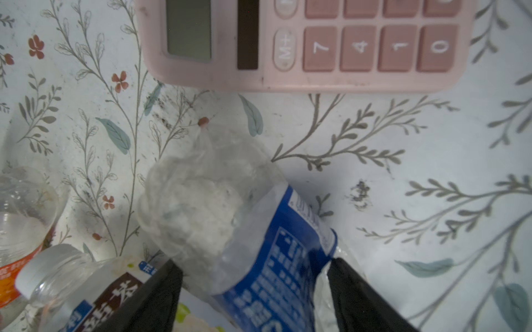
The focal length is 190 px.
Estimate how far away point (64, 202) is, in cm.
15.8
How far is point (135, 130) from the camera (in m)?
0.135
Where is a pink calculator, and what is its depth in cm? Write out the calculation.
Location: (302, 43)
Edge pixels: (142, 46), (468, 46)
Span in pixels = 468 - 142 = 326 px
Physical span ≈ 14.1 cm
Depth = focal length · physical span / span in pixels = 190 · 14.1 / 326 = 8.2 cm
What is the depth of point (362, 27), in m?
0.083
